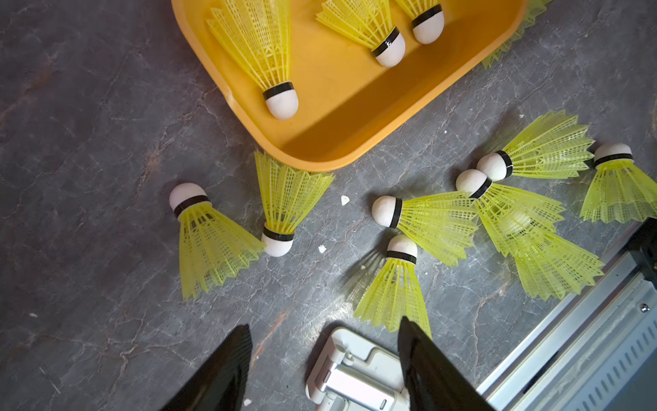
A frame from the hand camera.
| distance the white gadget at (355, 377) to the spot at (292, 186) | 16 centimeters |
| distance the box at (342, 82) to the spot at (310, 355) | 24 centimeters |
| depth at the spot at (326, 345) | 21 centimeters |
| Distance (the spot at (337, 295), the spot at (294, 172)) | 12 centimeters |
| line length the spot at (326, 345) to the spot at (382, 102) | 22 centimeters |
